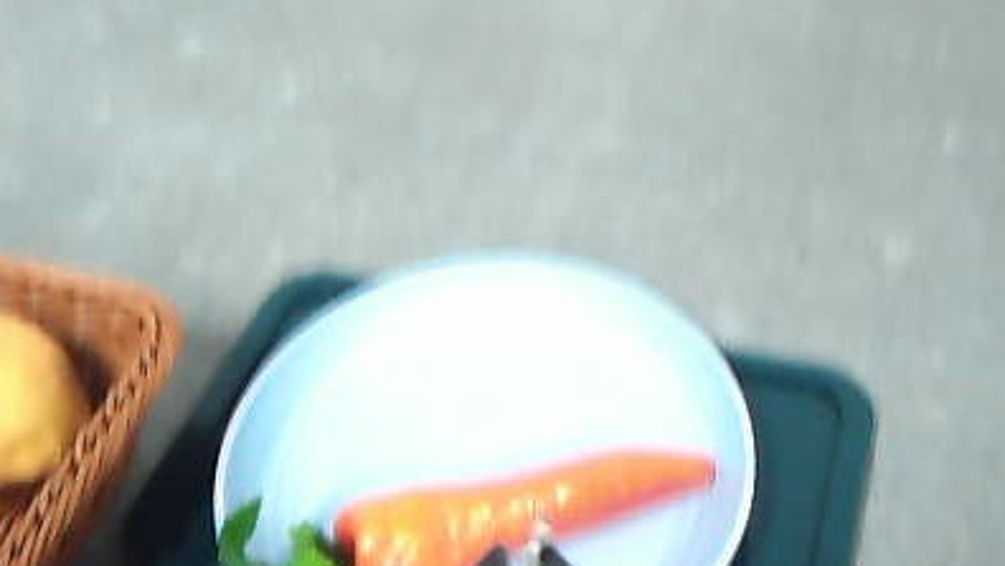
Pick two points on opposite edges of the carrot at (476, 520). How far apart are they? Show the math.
Actual size ≈ 12.4 cm
Opposite edges: (354, 561), (681, 452)
Apparent size = √((681 − 354)² + (561 − 452)²) = 345 px
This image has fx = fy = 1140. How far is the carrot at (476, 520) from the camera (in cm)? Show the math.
Depth = focal length × actual size ÷ apparent size = 1140 × 12.4 ÷ 345 = 41.0 cm
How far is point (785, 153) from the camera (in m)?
0.566
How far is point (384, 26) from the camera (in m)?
0.667
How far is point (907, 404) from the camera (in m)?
0.459
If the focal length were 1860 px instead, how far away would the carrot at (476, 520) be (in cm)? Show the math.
Depth = focal length × actual size ÷ apparent size = 1860 × 12.4 ÷ 345 = 66.9 cm
